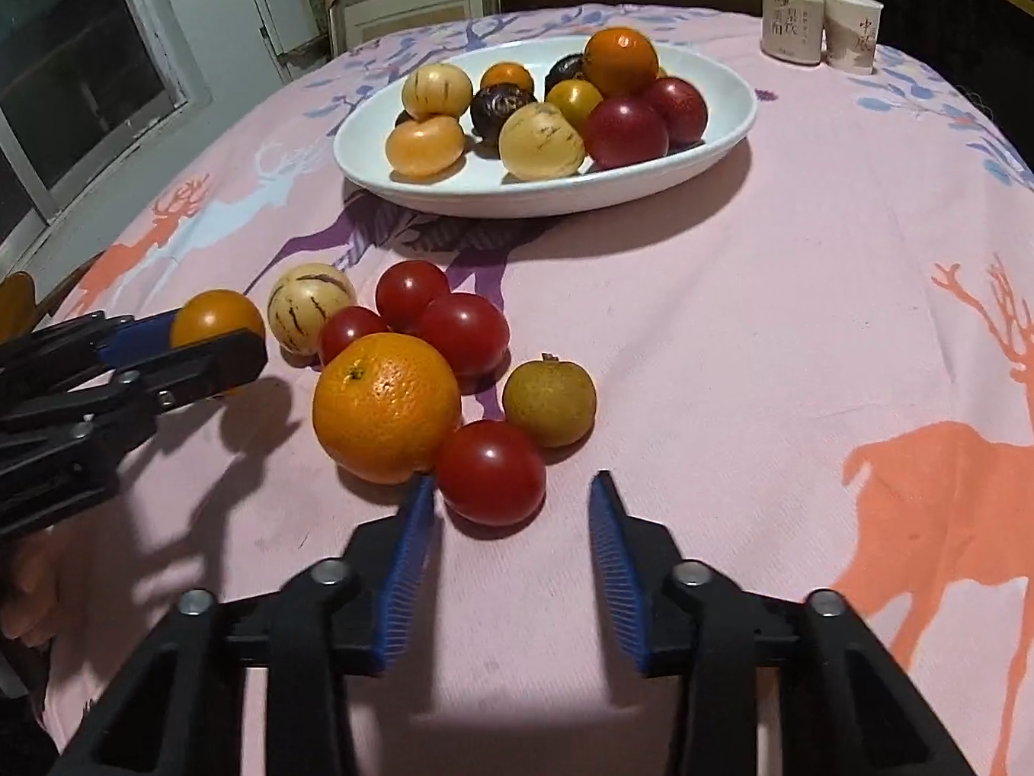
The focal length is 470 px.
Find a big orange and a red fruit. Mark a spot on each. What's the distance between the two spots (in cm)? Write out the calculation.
Big orange: at (385, 405), depth ≈ 12.6 cm
Red fruit: at (622, 133), depth ≈ 19.0 cm
Gap in the image plane ≈ 14.3 cm
Depth gap = 19.0 - 12.6 = 6.4 cm
Total distance = √(gap in the image plane² + depth gap²) = √(14.3² + 6.4²) = 15.7 cm
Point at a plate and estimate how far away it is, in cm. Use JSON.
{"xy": [601, 188], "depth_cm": 17.4}
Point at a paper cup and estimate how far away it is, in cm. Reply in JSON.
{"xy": [851, 57], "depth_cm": 30.3}
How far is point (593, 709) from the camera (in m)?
0.095
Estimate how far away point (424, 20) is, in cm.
115.1
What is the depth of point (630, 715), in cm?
9.2
